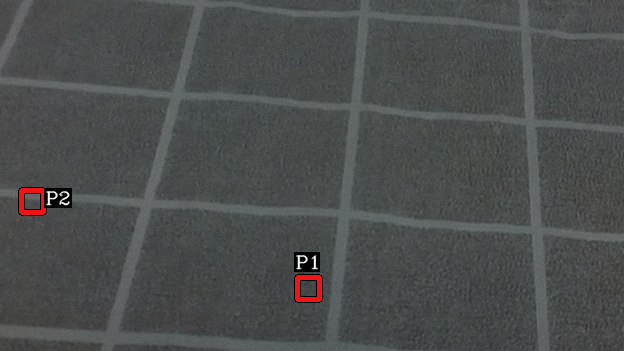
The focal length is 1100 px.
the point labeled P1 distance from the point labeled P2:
2.7 inches.
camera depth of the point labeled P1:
9.7 inches.
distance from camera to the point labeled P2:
10.4 inches.
